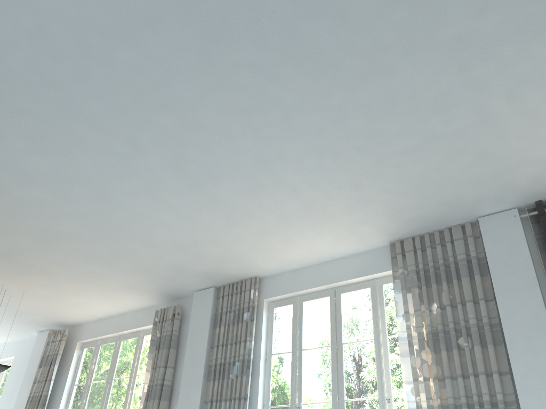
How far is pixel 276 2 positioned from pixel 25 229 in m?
4.20

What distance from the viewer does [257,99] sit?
365cm

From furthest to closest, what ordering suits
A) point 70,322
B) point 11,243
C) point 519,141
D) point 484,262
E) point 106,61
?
point 70,322, point 11,243, point 484,262, point 519,141, point 106,61

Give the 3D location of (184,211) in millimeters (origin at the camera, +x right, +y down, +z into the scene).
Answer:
(-942, 7, 5046)

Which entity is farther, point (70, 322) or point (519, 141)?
point (70, 322)

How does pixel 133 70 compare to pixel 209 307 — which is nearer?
pixel 133 70

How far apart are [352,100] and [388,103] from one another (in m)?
0.28

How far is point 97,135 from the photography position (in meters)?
4.09

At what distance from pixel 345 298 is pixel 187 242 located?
199cm

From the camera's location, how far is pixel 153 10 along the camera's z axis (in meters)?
3.04

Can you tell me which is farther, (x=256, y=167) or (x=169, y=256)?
(x=169, y=256)

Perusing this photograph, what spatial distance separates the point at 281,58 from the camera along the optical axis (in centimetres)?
331

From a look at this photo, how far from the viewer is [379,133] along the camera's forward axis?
3902 millimetres

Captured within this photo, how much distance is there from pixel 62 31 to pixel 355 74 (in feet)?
6.72

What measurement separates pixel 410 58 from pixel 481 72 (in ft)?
1.73

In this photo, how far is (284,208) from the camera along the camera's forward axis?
491cm

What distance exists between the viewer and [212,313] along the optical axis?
21.3 ft

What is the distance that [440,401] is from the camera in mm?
4268

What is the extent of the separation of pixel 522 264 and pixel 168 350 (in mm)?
4563

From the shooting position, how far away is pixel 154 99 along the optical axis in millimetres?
3694

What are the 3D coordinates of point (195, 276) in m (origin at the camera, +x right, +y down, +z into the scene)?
(-1.05, 0.89, 6.42)

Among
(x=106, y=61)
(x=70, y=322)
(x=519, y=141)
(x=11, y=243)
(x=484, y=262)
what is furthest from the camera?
(x=70, y=322)

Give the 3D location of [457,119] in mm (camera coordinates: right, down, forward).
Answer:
(1451, -721, 3725)
